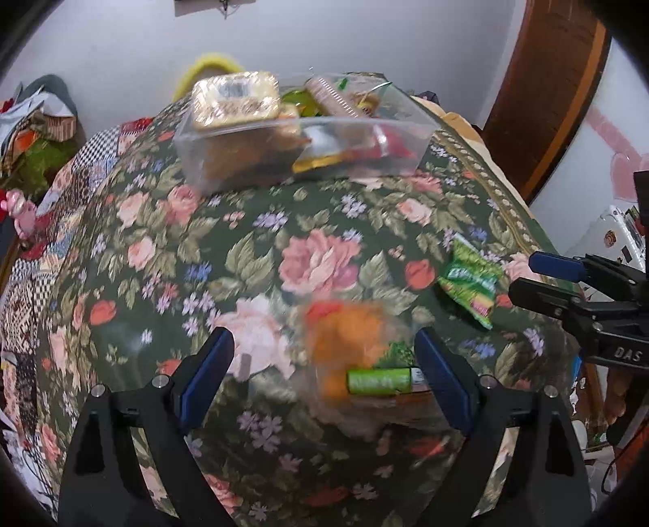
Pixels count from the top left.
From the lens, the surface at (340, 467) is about 0.090 m away.
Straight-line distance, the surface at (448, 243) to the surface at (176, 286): 0.230 m.
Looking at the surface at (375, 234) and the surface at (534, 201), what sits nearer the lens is the surface at (375, 234).
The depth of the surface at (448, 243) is 0.202 m.
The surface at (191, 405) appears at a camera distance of 0.063 m.
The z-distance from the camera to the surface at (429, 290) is 0.176 m.
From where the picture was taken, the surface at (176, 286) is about 0.168 m away.
